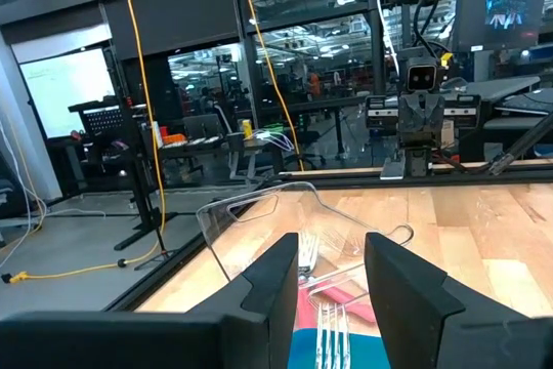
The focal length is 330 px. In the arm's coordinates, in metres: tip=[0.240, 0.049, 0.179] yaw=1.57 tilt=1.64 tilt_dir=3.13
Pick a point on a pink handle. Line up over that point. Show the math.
Pink handle: at (307, 319)
Spot straight below the gripper: below the picture
Error right in the picture ≈ -0.023 m
Error up in the picture ≈ 0.204 m
Picture right, in the arm's axes = (cos(yaw), sin(yaw)) = (cos(1.57), sin(1.57)) = (0.001, 1.000)
Picture up, in the arm's axes = (-sin(yaw), cos(yaw)) = (-1.000, 0.001)
Move = error right · picture right + error up · picture up = -0.023 · (0.001, 1.000) + 0.204 · (-1.000, 0.001) = (-0.204, -0.023) m
New position = tip + move = (0.240, 0.049) + (-0.204, -0.023) = (0.036, 0.026) m
Length of the move = √((-0.204)² + (-0.023)²) = 0.205 m
Lined up already (within 0.02 m)? 0.205 ≥ 0.02, so no
